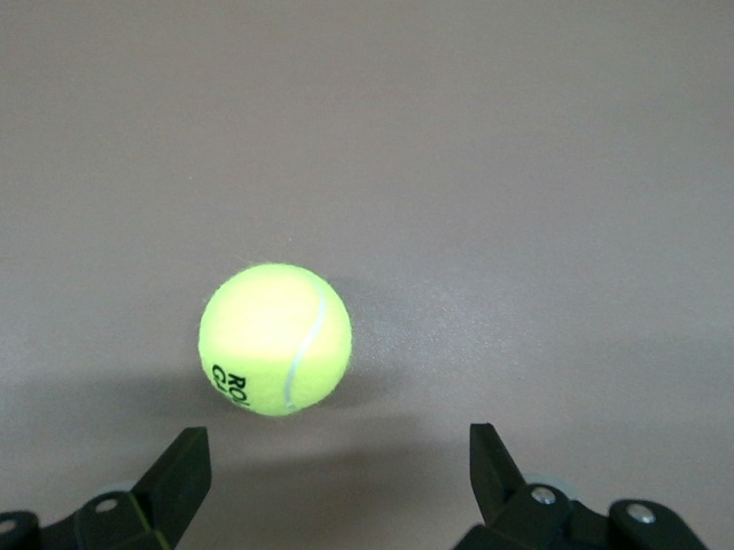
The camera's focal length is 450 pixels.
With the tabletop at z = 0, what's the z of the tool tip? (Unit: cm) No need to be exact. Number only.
6
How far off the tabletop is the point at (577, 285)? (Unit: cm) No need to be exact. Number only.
0
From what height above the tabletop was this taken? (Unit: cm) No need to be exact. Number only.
24
